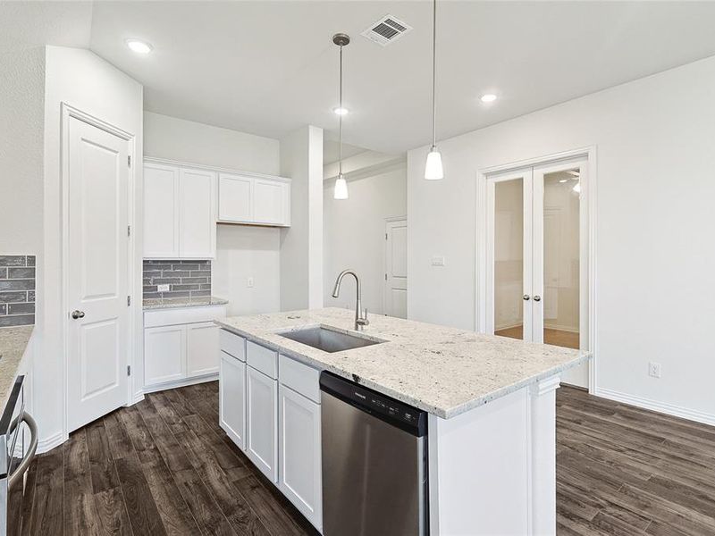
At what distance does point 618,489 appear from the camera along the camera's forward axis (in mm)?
2214

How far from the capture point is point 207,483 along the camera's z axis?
7.53 feet

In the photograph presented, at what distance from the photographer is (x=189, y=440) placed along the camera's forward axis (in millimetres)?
2828

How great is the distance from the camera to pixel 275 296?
201 inches

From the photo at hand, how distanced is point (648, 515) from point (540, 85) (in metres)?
3.29

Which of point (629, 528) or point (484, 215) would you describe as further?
point (484, 215)

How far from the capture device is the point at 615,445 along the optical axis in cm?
273

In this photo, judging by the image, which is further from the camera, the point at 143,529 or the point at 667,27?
the point at 667,27

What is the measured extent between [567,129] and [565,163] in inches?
12.9

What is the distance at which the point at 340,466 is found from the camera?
1646 millimetres

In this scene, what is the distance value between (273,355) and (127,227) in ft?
6.86

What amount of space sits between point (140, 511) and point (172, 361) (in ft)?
6.44

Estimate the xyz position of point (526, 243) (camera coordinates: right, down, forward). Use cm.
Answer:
(187, -27, 432)

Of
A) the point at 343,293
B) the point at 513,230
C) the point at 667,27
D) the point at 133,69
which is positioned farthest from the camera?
the point at 343,293

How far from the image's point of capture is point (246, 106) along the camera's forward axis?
4074mm

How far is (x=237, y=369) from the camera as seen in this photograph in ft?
8.35

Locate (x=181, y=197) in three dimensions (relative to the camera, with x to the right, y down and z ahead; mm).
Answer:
(-1818, -726, 4064)

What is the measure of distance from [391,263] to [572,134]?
3384 millimetres

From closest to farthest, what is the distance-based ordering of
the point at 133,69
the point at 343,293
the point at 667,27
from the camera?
the point at 667,27 → the point at 133,69 → the point at 343,293

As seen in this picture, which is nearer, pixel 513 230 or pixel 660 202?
pixel 660 202

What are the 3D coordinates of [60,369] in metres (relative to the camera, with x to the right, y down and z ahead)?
(-2.08, 0.71, 2.75)

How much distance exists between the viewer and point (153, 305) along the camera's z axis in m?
3.76

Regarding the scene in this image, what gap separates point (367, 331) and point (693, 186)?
292cm
